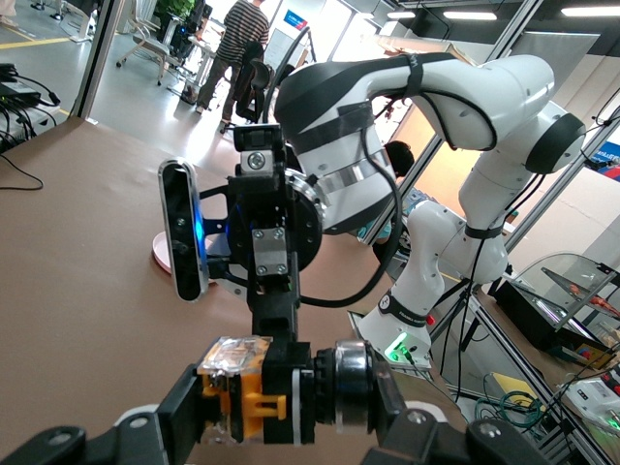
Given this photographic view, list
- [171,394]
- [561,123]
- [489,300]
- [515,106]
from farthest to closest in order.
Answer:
[489,300] > [561,123] > [515,106] > [171,394]

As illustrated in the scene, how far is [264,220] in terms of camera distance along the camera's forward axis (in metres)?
0.293

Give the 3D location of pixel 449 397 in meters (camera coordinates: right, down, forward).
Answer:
(0.356, 0.421, 0.976)

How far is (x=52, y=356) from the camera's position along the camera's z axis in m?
0.542

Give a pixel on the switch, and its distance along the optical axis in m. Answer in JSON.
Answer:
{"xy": [263, 403], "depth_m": 0.133}

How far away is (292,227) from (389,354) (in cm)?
73.6

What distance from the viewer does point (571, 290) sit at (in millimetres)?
1738

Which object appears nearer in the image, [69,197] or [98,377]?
[98,377]

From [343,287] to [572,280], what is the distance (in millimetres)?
1230

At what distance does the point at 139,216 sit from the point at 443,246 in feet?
2.467

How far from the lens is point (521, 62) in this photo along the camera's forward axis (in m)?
0.490

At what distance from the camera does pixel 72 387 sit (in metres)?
0.520

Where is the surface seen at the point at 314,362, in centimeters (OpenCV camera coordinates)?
(0.0, 4.7, 14.1)

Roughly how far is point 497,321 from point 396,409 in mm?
1806

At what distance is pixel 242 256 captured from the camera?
31.9 centimetres

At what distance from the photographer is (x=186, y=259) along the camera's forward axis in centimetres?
29.3

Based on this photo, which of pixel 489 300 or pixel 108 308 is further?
pixel 489 300

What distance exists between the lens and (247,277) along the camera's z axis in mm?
325
